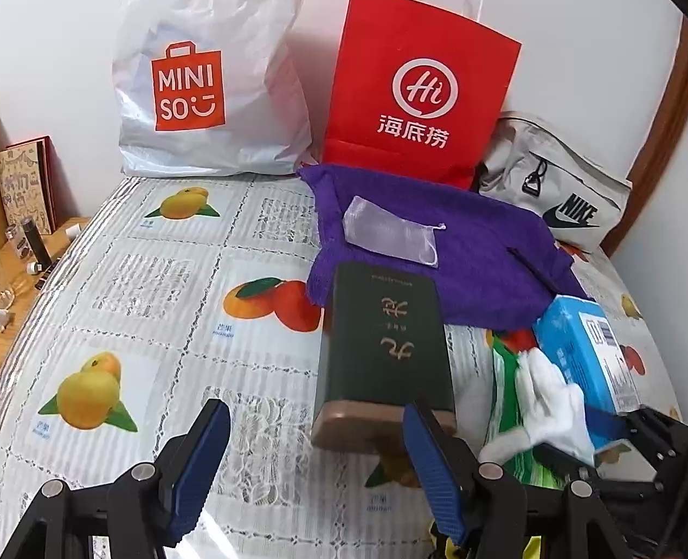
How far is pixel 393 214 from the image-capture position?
39.8cm

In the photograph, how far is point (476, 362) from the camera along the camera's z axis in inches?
11.13

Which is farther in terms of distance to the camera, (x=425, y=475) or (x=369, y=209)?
(x=369, y=209)

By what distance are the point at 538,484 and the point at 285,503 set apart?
180 mm

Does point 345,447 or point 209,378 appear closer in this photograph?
point 345,447

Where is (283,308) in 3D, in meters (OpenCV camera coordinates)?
(-0.051, 0.024, 0.275)

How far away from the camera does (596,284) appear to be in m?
0.459

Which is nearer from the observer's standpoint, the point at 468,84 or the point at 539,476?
the point at 539,476

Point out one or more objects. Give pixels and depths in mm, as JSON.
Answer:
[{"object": "purple towel", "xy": [458, 248], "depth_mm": 393}, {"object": "grey Nike pouch", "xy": [555, 188], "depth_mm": 447}, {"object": "small sheer pouch", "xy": [390, 234], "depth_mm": 362}, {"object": "red paper bag", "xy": [423, 90], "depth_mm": 374}, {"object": "white Miniso bag", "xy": [209, 69], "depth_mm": 270}, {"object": "dark green box", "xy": [385, 345], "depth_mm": 195}]

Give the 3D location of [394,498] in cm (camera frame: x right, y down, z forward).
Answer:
(3.7, 14.3, 18.5)

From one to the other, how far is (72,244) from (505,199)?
1.967 feet

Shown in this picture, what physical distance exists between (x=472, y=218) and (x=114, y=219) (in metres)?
0.466

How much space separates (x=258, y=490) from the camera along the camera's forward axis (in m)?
0.169

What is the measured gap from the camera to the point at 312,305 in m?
0.283

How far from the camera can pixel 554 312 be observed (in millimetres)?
292

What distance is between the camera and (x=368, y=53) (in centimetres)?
34.3

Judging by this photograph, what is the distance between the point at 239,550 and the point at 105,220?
35.8 cm

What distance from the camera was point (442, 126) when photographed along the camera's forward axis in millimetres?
407
